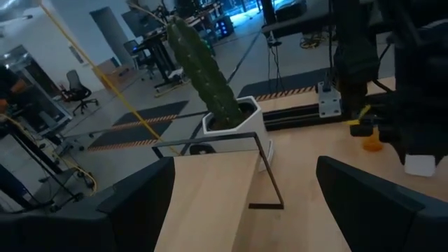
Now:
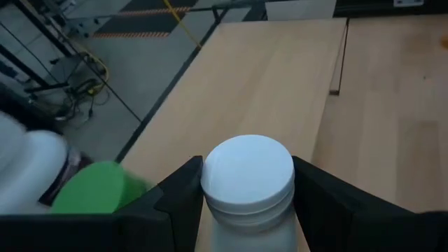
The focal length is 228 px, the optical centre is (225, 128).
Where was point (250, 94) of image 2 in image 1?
[172, 239]
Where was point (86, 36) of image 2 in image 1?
[81, 149]
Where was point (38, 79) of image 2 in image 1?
[22, 201]
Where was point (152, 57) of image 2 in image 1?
[140, 165]
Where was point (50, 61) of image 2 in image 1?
[39, 180]
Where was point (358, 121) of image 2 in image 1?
[304, 237]
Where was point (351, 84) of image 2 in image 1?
[295, 194]
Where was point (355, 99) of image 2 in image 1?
[300, 210]
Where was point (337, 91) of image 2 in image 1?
[281, 205]
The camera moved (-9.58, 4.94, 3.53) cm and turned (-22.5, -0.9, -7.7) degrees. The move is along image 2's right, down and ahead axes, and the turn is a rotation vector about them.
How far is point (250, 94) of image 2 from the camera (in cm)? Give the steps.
In image 1: (172, 239)
Lens distortion: small
Without the rotation = (172, 239) rotated by (22.5, 0.9, 7.7) degrees = (173, 135)
Parallax in x = 173 - 250 = -77 px
Pixels from centre = 173 - 225 = -52 px
Depth = (focal length * move right - pixels from centre * move ahead) / parallax = (228 * (-9.58) - (-52) * 3.53) / (-77) = (-2184.24 - (-183.56)) / (-77) = -2000.68 / (-77) = 26.0 cm
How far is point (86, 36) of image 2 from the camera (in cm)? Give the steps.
In image 1: (81, 149)
Lens distortion: small
Without the rotation = (81, 149) rotated by (22.5, 0.9, 7.7) degrees = (82, 37)
Parallax in x = 82 - 86 = -4 px, too small to triangulate
Estimated depth ~ 330.6 cm
